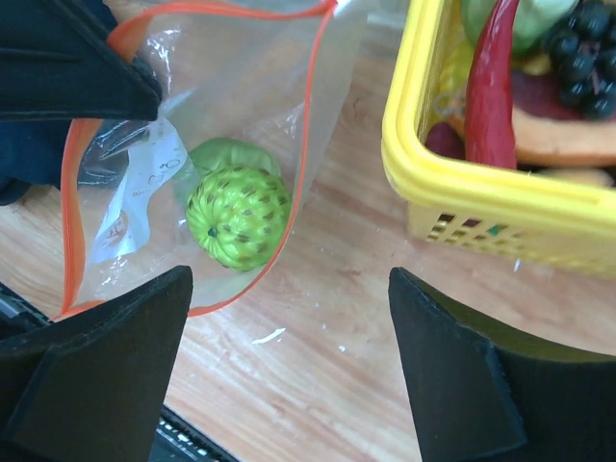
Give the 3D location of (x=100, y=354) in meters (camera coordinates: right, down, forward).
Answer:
(-0.046, 0.028, 0.083)

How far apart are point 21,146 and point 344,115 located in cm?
32.1

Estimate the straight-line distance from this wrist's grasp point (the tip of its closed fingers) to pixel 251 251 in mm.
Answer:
104

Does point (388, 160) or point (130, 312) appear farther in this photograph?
point (388, 160)

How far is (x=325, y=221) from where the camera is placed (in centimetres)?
38.5

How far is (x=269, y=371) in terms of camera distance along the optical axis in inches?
14.19

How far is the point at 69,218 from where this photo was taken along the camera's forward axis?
0.19 metres

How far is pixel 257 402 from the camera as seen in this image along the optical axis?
35.5 centimetres

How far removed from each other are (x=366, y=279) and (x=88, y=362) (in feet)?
1.01

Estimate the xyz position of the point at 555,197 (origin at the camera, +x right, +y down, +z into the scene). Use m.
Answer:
(0.086, -0.010, 0.127)

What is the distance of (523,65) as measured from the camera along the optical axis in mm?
313

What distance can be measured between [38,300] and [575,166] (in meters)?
0.53

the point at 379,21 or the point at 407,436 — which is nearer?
the point at 407,436

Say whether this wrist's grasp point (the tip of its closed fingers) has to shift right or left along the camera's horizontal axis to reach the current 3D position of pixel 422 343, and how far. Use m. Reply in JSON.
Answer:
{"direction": "right", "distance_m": 0.040}

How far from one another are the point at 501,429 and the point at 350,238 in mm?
312

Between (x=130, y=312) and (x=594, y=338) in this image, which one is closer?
(x=130, y=312)

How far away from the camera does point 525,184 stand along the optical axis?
0.13 metres

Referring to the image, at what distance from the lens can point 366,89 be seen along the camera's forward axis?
41.0cm

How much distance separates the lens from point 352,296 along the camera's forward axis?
36.4 centimetres

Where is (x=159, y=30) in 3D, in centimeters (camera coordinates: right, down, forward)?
(-6.2, -8.5, 15.9)

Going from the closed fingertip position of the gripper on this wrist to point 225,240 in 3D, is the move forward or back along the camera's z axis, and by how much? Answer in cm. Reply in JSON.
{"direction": "forward", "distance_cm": 9.9}

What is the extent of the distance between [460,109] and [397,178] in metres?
0.17

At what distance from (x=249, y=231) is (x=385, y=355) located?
191mm

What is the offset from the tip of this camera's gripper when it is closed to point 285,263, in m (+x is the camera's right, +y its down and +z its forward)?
(-0.014, 0.016, 0.233)

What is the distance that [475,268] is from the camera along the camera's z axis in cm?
35.3

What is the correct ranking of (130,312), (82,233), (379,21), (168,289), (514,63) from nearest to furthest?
(130,312), (168,289), (82,233), (514,63), (379,21)

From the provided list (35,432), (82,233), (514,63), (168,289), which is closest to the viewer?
(35,432)
